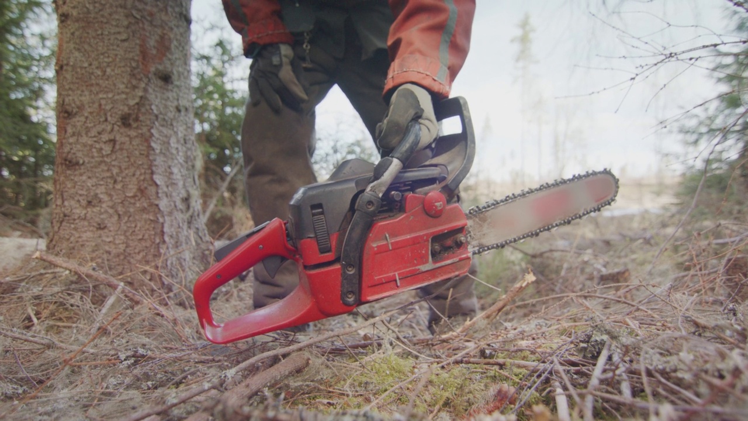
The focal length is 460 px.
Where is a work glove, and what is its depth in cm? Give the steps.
Pixel: (403, 115)
Opposite edges: (382, 149), (428, 91)
Span in pixels = √((428 - 382)² + (149 - 91)²) = 74 px
Actual span ≈ 11.9 cm
Depth = focal length × actual span / span in pixels = 460 × 11.9 / 74 = 74.0 cm
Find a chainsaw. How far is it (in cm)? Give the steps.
Pixel: (387, 229)
Opposite edges: (193, 295), (609, 172)
Span in pixels = √((609 - 193)² + (295 - 172)²) = 434 px
Actual span ≈ 70.4 cm
Depth = focal length × actual span / span in pixels = 460 × 70.4 / 434 = 74.6 cm
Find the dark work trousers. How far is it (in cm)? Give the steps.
Pixel: (293, 162)
Opposite edges: (295, 45), (430, 320)
Span in pixels = √((430 - 295)² + (320 - 45)²) = 306 px
Actual span ≈ 65.3 cm
Depth = focal length × actual span / span in pixels = 460 × 65.3 / 306 = 98.2 cm
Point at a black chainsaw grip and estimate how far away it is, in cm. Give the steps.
Pixel: (357, 247)
Opposite edges: (343, 303), (369, 191)
Span in pixels = √((369 - 343)² + (303 - 191)²) = 115 px
Actual span ≈ 17.9 cm
Depth = focal length × actual span / span in pixels = 460 × 17.9 / 115 = 71.6 cm
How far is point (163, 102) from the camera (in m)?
1.04
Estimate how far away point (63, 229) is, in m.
0.98
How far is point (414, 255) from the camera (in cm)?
74.3
